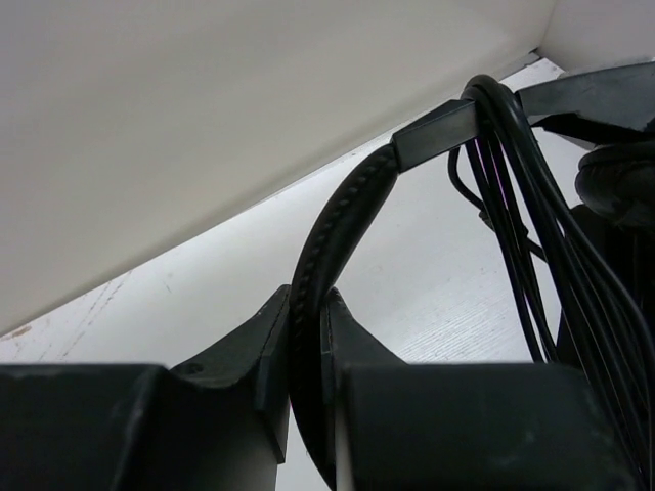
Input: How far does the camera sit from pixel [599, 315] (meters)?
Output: About 0.111 metres
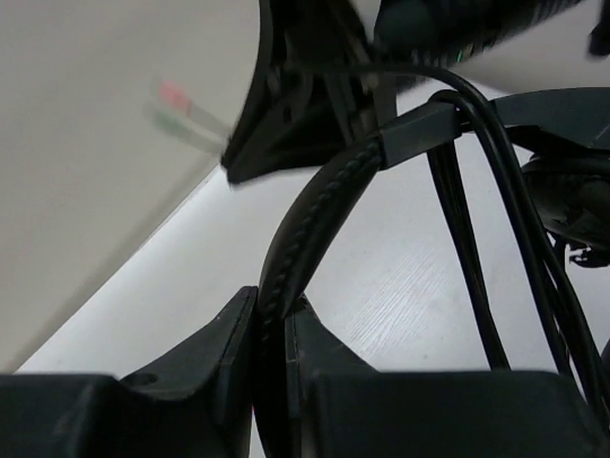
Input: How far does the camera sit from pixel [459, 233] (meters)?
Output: About 0.139 metres
